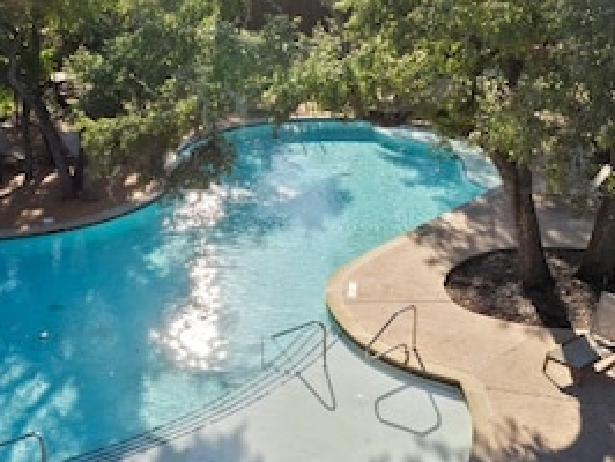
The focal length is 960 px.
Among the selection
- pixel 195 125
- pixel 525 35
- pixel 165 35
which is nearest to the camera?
pixel 525 35

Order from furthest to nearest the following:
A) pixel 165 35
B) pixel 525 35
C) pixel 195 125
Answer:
1. pixel 195 125
2. pixel 165 35
3. pixel 525 35

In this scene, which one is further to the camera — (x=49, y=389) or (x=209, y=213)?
(x=209, y=213)

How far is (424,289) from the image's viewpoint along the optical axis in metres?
16.0

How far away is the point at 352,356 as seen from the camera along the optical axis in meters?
14.4

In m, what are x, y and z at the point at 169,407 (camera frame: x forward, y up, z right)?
(13.31, -2.46, -1.93)

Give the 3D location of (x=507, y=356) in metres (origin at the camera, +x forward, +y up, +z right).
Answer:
(13.84, -1.78, 2.82)

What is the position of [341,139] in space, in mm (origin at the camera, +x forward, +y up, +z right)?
(26018, 2482, 888)

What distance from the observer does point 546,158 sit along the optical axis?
12333 millimetres

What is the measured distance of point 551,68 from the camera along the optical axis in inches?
502

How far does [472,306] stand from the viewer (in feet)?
50.7

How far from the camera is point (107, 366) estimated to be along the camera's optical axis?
1450 centimetres

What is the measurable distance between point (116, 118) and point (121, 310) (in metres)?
3.42

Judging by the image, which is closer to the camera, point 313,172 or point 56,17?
point 56,17

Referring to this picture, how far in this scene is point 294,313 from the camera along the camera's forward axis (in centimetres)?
1608

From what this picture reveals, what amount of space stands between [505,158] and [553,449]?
5.00 metres

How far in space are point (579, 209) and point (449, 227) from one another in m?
6.22

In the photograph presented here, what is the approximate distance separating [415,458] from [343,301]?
4257mm

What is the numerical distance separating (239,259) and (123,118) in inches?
141

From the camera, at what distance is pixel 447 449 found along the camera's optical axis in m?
11.9

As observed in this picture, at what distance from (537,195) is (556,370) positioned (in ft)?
23.2

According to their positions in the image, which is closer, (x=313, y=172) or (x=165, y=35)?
(x=165, y=35)

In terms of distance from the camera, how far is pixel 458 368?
533 inches
